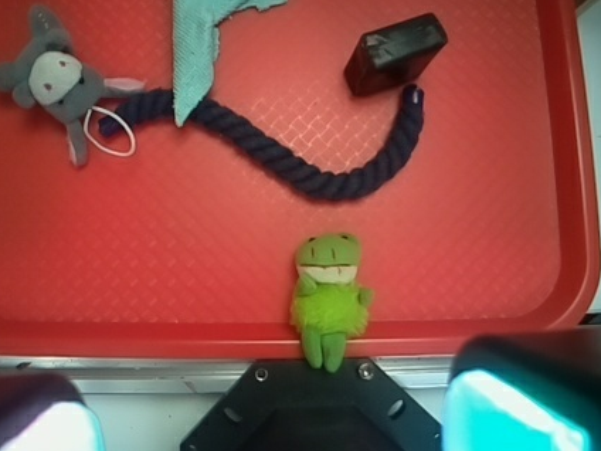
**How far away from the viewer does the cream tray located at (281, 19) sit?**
I don't see any cream tray in this image.

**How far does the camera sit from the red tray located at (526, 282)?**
Relative to the camera, the red tray located at (526, 282) sits at a depth of 292 mm.

